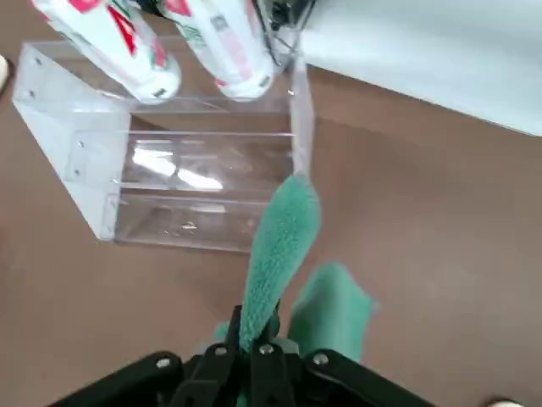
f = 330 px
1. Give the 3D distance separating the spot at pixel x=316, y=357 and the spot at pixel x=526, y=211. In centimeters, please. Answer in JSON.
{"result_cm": 50.7}
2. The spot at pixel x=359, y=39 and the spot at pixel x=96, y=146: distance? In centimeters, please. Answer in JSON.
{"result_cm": 46.9}
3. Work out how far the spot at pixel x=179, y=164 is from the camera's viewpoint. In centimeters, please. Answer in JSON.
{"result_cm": 57.8}
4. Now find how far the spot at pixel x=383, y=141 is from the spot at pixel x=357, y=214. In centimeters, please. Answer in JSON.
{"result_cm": 12.4}
